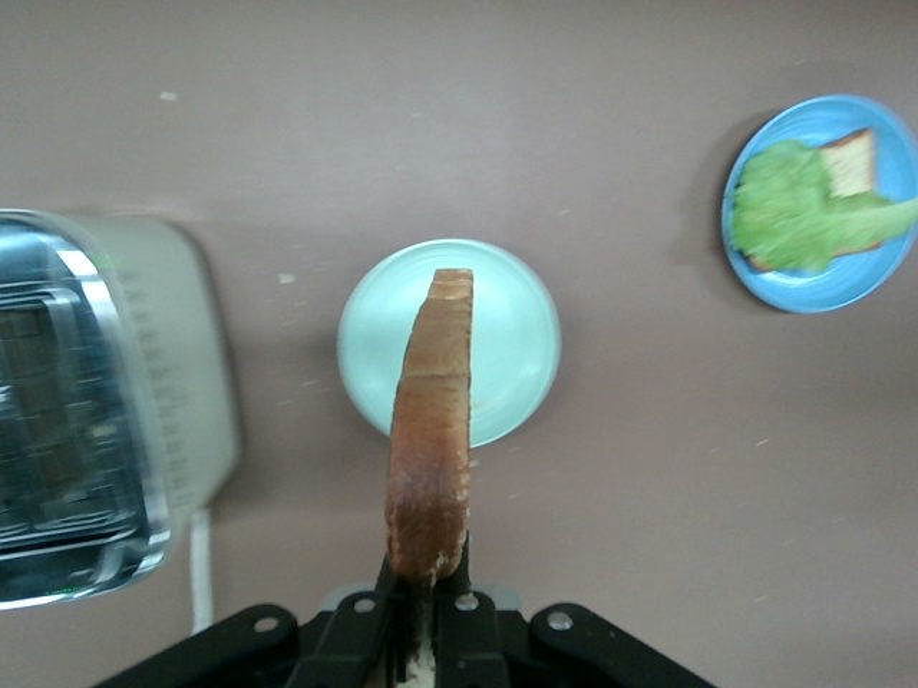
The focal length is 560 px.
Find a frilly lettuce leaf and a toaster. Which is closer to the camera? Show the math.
Frilly lettuce leaf: pixel (796, 208), depth ≈ 50.4 cm
Toaster: pixel (86, 430), depth ≈ 34.1 cm
Compare the depths: 34.1 < 50.4
Closer: toaster
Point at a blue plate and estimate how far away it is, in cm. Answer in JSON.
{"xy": [814, 291], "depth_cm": 55.0}
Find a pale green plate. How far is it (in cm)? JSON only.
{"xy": [514, 341], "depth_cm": 53.2}
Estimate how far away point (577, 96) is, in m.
0.501
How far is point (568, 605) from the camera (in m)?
0.112
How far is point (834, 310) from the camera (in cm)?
57.0
